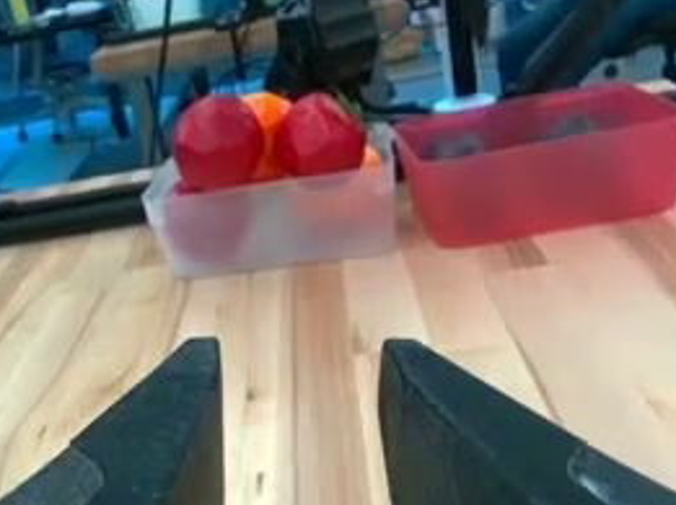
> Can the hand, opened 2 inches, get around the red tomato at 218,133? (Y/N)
N
